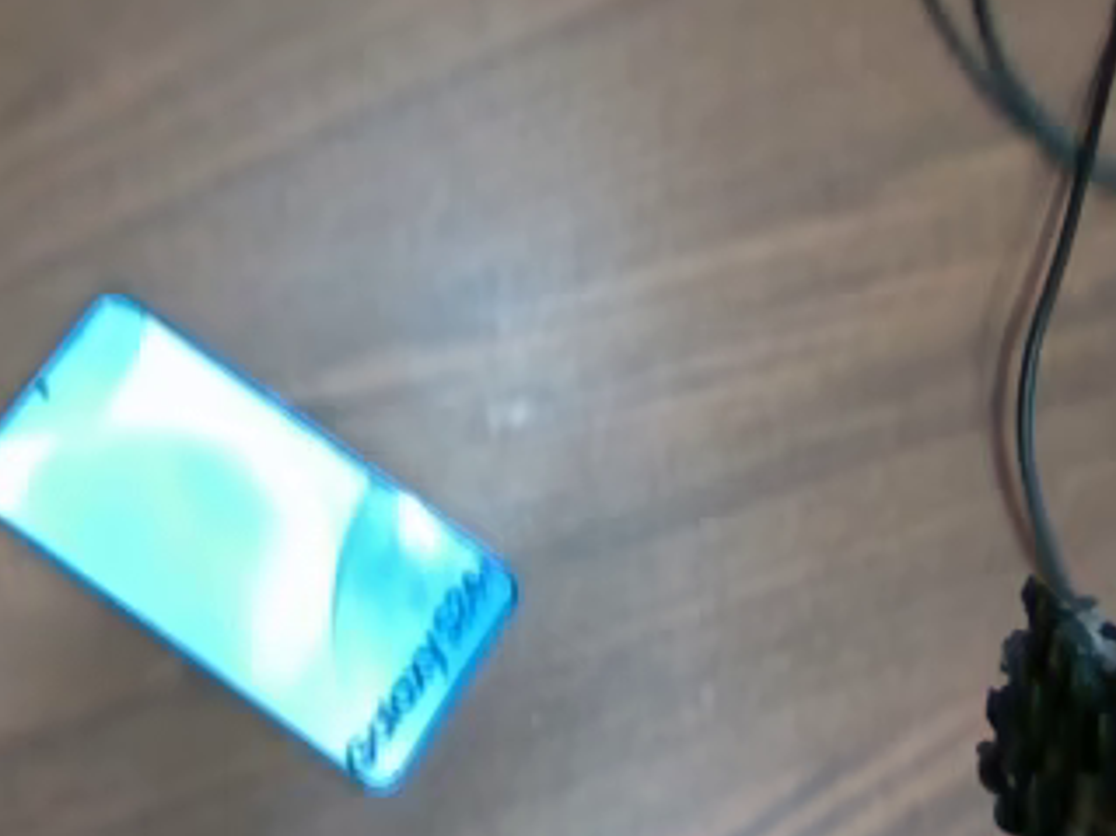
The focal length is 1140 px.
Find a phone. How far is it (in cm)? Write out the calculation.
Position in the image: (190, 498)
Edges: (33, 383), (456, 688)
Apparent size = √((456 − 33)² + (688 − 383)²) = 521 px
Real size ≈ 15.5 cm
Depth = focal length × real size / apparent size = 1140 × 15.5 / 521 = 33.9 cm
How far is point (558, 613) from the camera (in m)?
0.350
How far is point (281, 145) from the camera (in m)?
0.372
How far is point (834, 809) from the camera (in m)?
0.346
